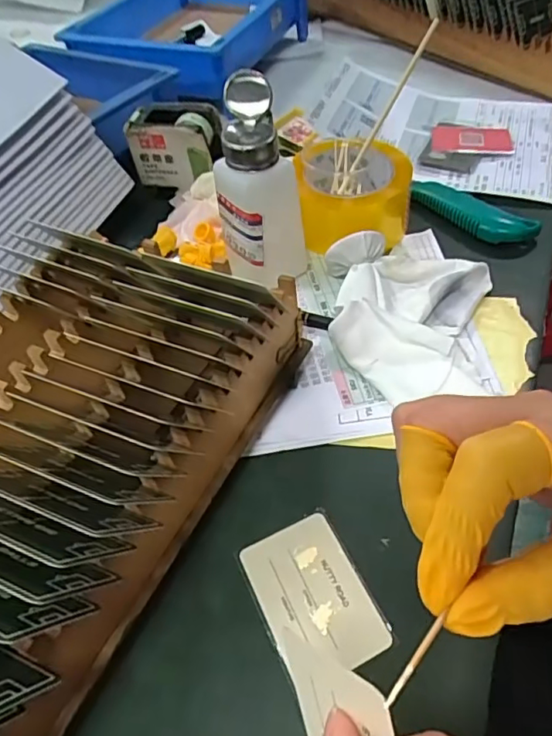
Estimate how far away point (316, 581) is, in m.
0.30
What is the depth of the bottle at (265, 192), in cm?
42.5
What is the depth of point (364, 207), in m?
0.46
